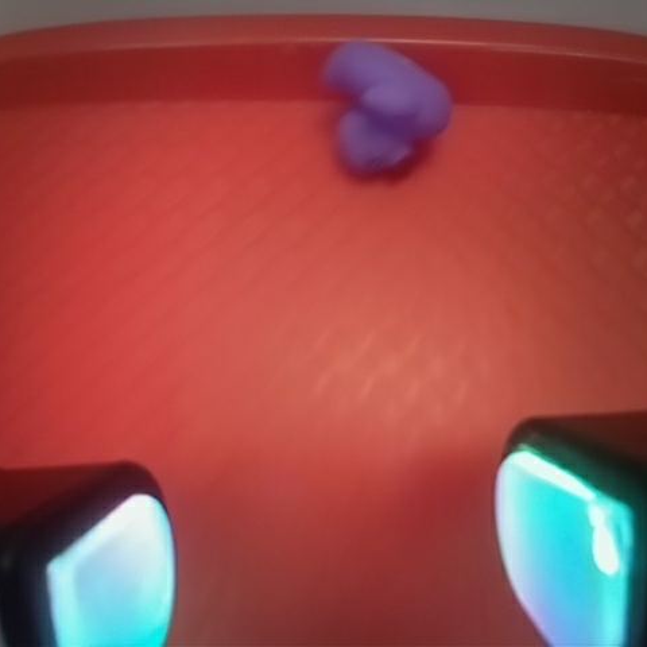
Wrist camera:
The purple duck has a depth from the camera of 11 centimetres.
